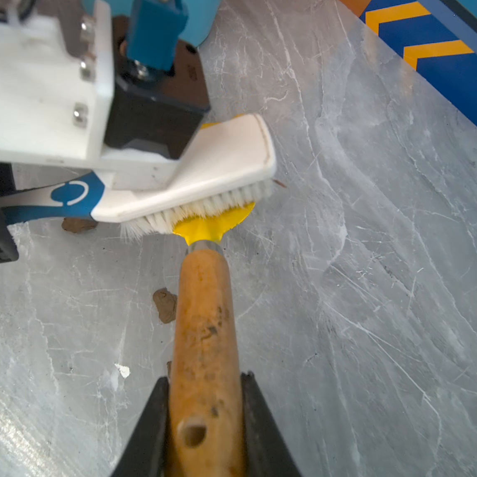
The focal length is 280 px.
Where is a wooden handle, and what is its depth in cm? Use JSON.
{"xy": [206, 461], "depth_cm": 6.1}
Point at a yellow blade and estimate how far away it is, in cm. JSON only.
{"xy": [195, 229], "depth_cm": 13.8}
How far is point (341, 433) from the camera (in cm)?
25.3
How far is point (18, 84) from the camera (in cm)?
8.2
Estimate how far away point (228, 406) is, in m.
0.071
